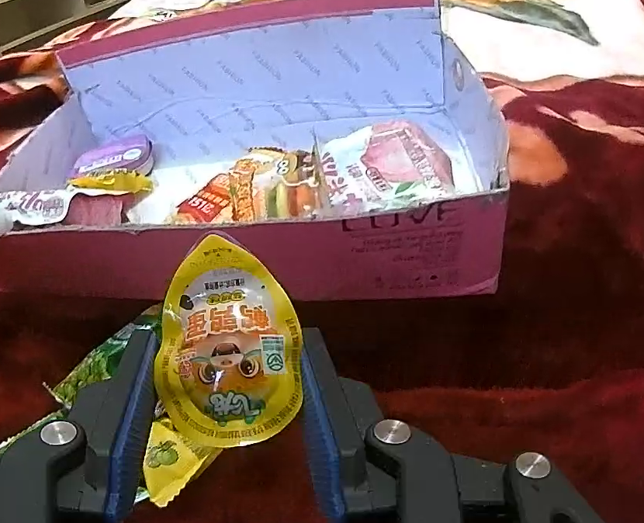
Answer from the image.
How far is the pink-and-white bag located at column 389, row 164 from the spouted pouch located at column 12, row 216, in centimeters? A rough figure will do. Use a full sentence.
The spouted pouch located at column 12, row 216 lies at a distance from the pink-and-white bag located at column 389, row 164 of about 18 centimeters.

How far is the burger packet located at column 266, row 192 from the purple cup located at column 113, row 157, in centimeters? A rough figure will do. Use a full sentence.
The purple cup located at column 113, row 157 lies at a distance from the burger packet located at column 266, row 192 of about 15 centimeters.

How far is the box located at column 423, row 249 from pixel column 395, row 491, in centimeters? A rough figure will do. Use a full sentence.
Pixel column 395, row 491 lies at a distance from the box located at column 423, row 249 of about 11 centimeters.

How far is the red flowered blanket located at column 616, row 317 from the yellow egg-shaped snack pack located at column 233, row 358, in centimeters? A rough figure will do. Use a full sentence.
The yellow egg-shaped snack pack located at column 233, row 358 lies at a distance from the red flowered blanket located at column 616, row 317 of about 16 centimeters.

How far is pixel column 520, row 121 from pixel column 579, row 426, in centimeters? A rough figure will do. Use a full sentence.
Pixel column 579, row 426 lies at a distance from pixel column 520, row 121 of about 19 centimeters.

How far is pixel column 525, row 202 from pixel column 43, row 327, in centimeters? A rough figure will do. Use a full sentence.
Pixel column 43, row 327 lies at a distance from pixel column 525, row 202 of about 25 centimeters.

